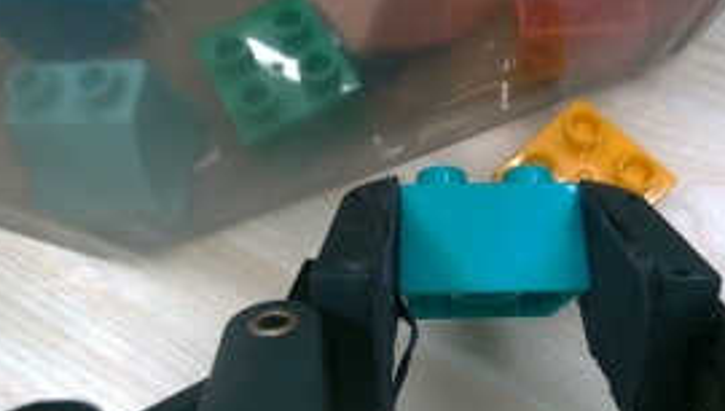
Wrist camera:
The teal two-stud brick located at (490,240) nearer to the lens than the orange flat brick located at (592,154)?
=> Yep
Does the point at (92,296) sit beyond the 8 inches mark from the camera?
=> Nope
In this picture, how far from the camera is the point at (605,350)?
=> The camera is 8.3 centimeters from the point at (605,350).
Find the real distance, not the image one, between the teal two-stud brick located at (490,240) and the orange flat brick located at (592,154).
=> Roughly 5.9 centimeters.
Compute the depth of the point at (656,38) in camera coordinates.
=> Looks like 14.2 centimeters.
